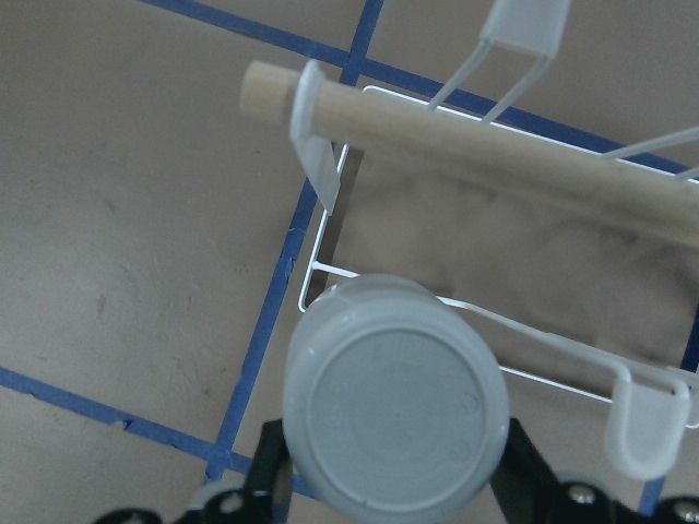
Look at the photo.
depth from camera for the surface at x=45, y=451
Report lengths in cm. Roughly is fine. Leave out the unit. 29
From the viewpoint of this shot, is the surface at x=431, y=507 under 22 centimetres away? Yes.
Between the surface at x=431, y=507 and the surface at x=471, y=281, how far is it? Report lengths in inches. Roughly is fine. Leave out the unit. 7
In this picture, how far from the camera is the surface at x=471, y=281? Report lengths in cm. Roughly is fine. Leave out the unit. 29
